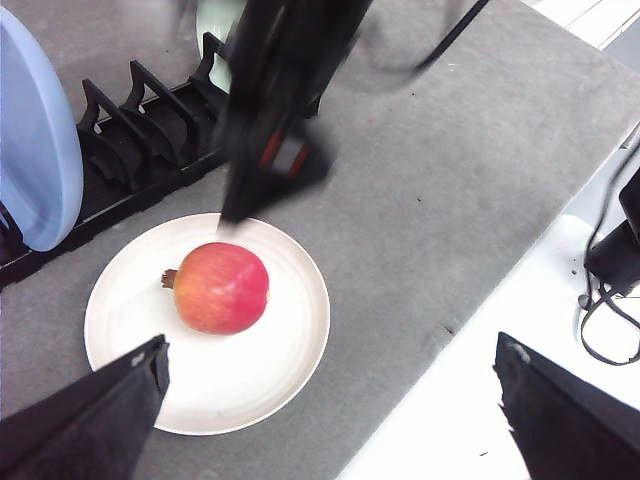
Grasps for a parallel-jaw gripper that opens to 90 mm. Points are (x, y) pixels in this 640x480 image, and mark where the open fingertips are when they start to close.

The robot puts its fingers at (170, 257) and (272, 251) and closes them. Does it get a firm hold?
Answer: No

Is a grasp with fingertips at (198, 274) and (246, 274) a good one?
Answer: No

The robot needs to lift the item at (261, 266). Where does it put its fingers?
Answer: [[167, 294], [274, 285]]

